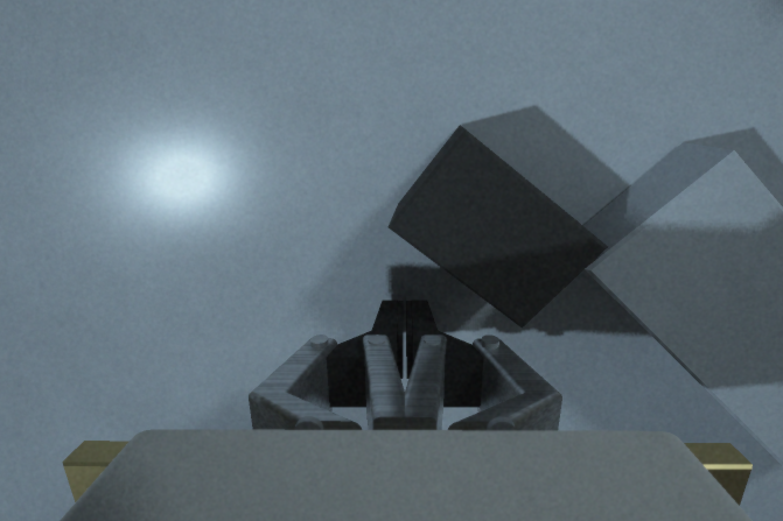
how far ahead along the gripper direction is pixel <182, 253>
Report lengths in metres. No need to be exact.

0.01m.

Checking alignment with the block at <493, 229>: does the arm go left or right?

Right.

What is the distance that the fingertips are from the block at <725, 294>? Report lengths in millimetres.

90mm.

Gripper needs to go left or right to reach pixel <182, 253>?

Left.

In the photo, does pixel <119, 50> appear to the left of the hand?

Yes.

